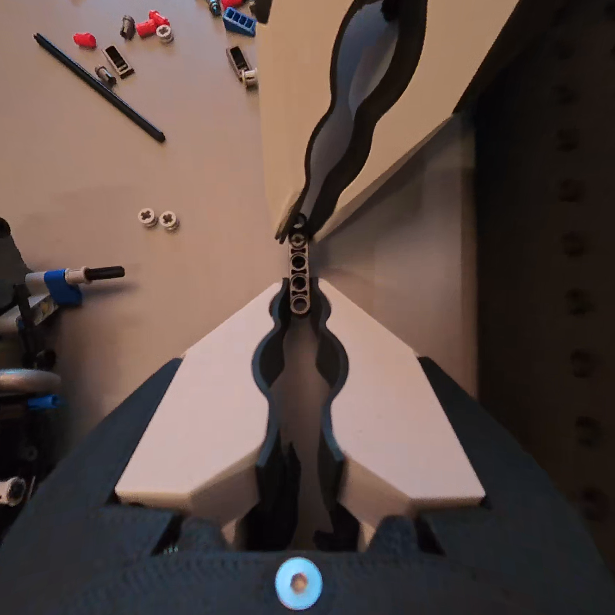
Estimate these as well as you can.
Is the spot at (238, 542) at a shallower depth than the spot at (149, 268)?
Yes

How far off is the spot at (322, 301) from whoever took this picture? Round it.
Somewhere near 12 centimetres.

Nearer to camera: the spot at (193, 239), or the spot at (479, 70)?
Closer: the spot at (479, 70)

